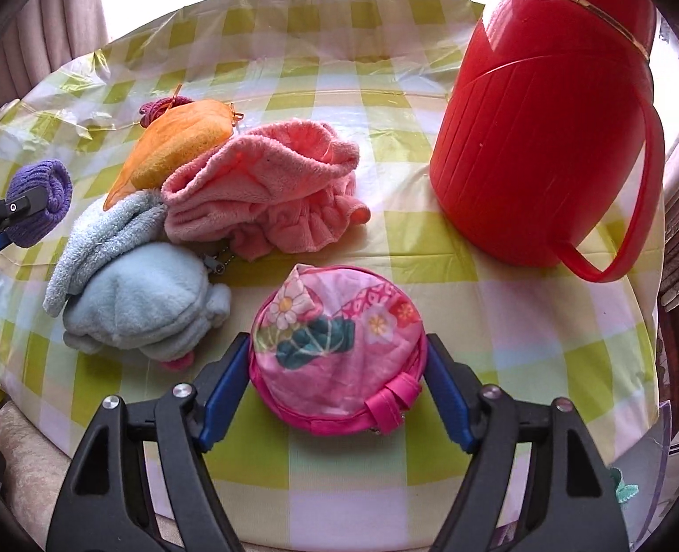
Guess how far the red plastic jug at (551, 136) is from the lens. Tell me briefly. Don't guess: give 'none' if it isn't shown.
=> The estimated depth of the red plastic jug at (551, 136) from the camera is 8.3 cm.
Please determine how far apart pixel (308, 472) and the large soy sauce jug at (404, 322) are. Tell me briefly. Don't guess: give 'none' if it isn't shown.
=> none
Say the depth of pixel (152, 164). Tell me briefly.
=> The distance from the camera to pixel (152, 164) is 12.8 cm.
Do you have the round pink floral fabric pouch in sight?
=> Yes
